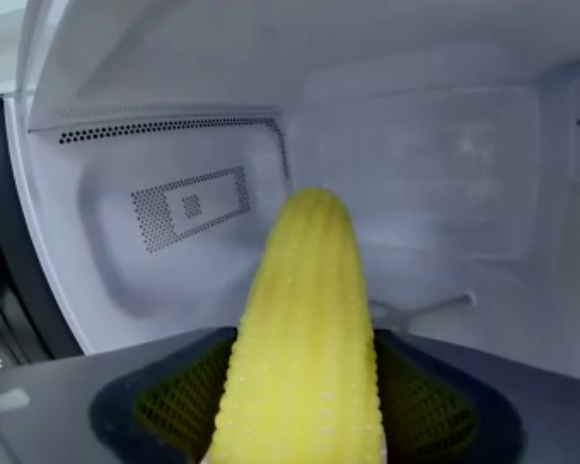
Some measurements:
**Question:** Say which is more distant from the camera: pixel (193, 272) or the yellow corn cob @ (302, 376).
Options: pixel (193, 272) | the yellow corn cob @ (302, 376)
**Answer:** pixel (193, 272)

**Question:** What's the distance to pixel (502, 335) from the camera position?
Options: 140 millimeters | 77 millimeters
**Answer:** 140 millimeters

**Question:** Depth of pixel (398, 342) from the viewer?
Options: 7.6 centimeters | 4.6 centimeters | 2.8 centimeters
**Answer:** 7.6 centimeters

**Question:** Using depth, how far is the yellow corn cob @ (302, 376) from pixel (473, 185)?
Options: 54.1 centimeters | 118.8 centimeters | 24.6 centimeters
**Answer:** 24.6 centimeters

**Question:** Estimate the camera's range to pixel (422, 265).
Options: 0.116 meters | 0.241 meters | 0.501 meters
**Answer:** 0.241 meters

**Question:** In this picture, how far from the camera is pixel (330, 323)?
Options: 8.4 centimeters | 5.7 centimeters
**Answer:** 8.4 centimeters

